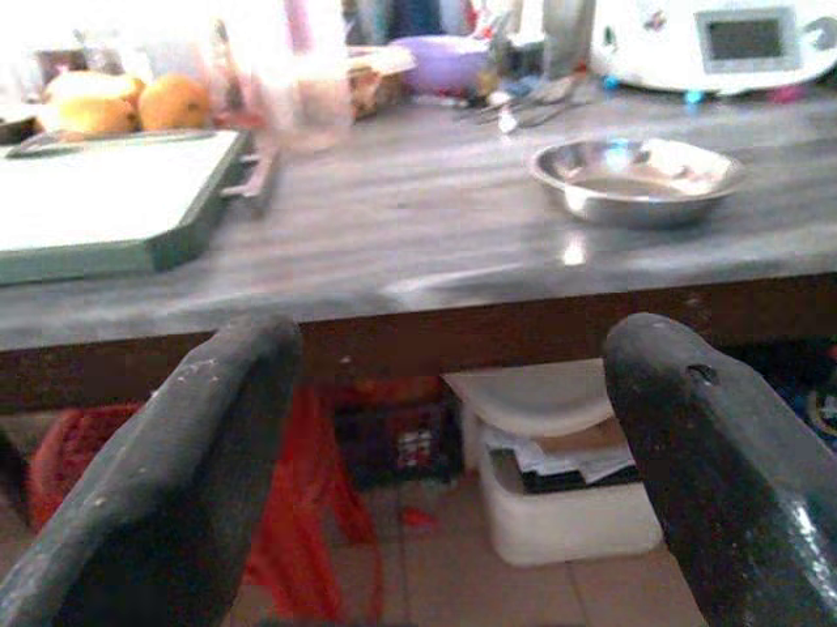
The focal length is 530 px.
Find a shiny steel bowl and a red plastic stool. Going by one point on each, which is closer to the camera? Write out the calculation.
Shiny steel bowl: pixel (651, 183), depth ≈ 41.7 cm
Red plastic stool: pixel (289, 562), depth ≈ 55.9 cm
Depths: 41.7 < 55.9
Closer to the camera: shiny steel bowl
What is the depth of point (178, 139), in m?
0.515
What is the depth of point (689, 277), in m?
0.333
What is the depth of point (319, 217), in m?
0.390
